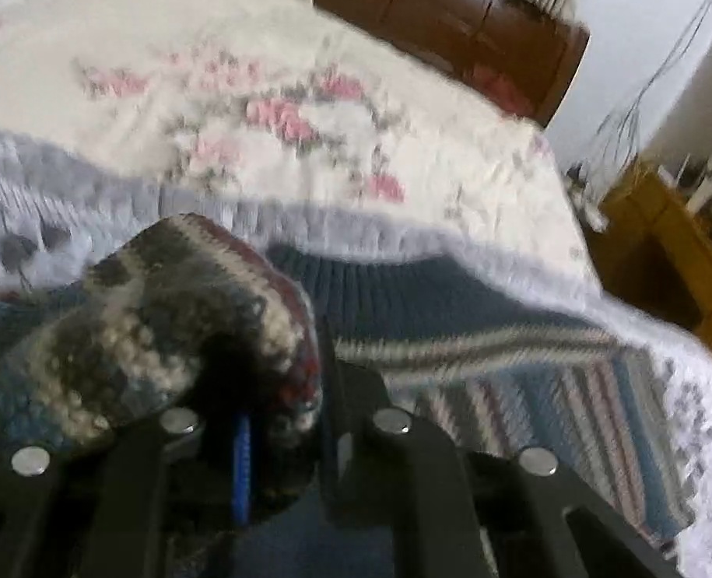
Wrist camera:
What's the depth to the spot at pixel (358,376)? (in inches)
3.8 in
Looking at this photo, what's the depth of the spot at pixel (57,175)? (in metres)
0.270 m
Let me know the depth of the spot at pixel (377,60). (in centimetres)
123.4 cm
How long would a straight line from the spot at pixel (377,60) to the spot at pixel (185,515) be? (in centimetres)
135.0 cm
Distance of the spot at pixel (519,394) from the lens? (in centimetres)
26.7 cm
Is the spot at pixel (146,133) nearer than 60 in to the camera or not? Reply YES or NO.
YES
